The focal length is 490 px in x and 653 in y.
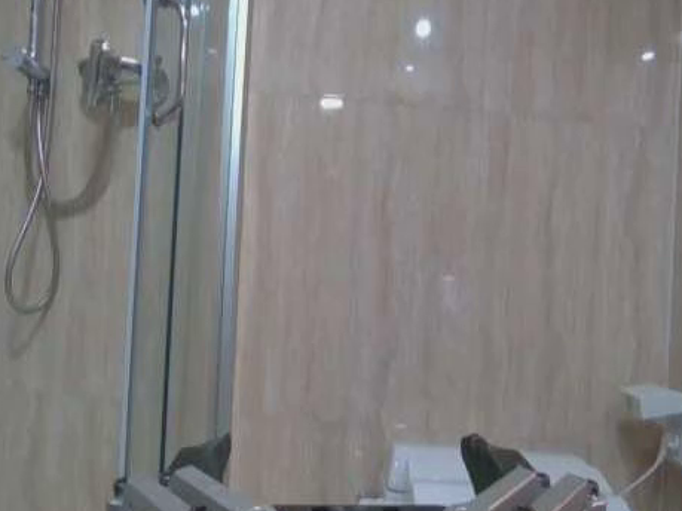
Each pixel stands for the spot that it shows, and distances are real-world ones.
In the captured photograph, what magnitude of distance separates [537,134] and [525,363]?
41.4 centimetres

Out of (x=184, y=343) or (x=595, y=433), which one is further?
(x=595, y=433)

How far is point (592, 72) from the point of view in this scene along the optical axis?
47.47 inches

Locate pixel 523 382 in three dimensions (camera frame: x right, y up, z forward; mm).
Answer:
(431, -228, 1138)

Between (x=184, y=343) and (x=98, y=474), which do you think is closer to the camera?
(x=184, y=343)

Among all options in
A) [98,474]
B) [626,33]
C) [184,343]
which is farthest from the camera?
[626,33]

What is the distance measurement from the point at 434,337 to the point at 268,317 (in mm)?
398

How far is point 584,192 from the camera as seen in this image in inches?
46.18

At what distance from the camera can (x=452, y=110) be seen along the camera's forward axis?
1193 millimetres

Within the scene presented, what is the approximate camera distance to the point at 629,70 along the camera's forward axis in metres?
1.21

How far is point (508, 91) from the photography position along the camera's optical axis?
119.8cm

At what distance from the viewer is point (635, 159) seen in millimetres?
1184

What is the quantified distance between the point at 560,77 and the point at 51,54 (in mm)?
1222

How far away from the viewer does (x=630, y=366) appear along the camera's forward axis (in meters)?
1.14

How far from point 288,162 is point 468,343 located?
54.1cm

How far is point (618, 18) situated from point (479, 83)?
0.37m

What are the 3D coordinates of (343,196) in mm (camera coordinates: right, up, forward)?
(4, 103, 1169)

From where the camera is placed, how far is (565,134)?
1.19 metres

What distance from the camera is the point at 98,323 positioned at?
3.643 feet

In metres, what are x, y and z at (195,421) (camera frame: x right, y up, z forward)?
(-0.318, -0.270, 1.016)

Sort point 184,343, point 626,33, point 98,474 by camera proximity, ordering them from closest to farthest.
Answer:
1. point 184,343
2. point 98,474
3. point 626,33

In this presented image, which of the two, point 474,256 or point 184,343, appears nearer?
point 184,343

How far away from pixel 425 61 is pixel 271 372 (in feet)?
2.22
